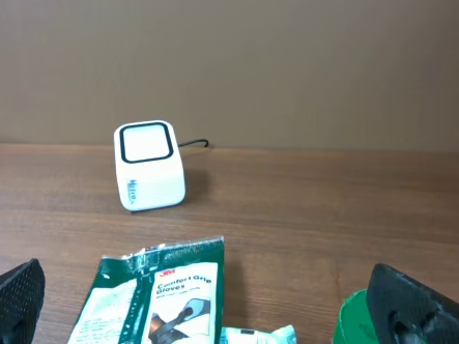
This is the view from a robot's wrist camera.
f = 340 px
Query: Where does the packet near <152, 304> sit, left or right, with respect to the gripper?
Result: left
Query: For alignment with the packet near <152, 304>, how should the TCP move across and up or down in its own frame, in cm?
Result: left 4.6, then down 16.2
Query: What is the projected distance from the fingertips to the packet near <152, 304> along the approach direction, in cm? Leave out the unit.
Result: 13.6
